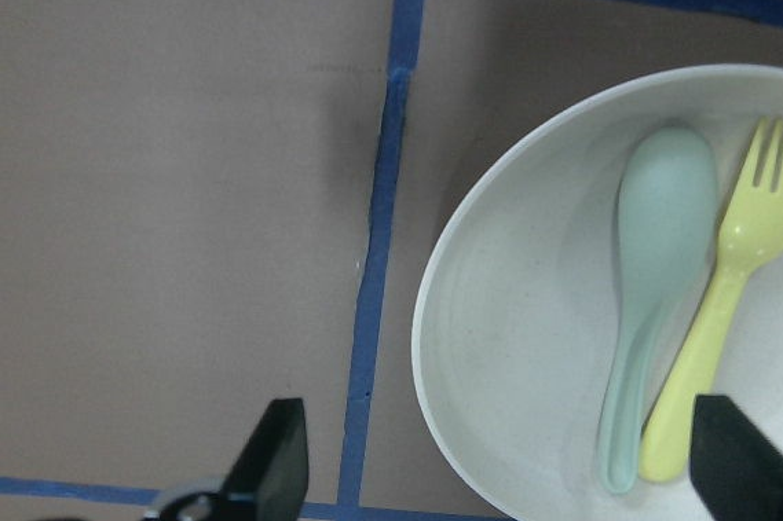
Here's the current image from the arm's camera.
> How far must the jaws travel forward to reach the level of the plate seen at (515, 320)?
around 100 mm
> How far must the jaws travel forward to reach the level of the fork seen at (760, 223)?
around 80 mm
> Before grasping the fork, does the gripper need to go left?
no
> The plate is on the left or the right of the end effector?
right
> Teleop check: in the wrist view, should I jog up or down to line up with the fork, and how far?
up 35 mm
